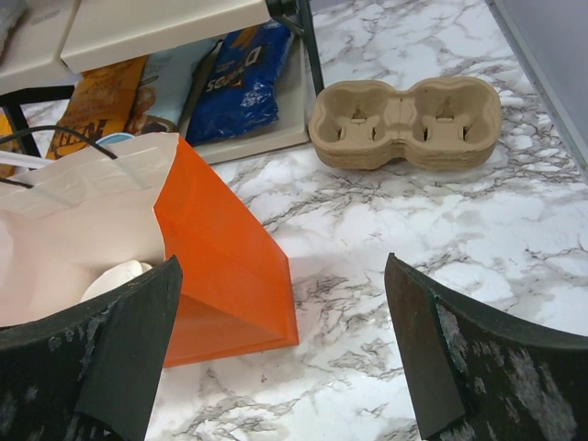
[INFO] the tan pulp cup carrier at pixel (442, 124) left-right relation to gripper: Right.
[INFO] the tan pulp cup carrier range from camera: 45.1 cm.
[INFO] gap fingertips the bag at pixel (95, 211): 24.8 cm.
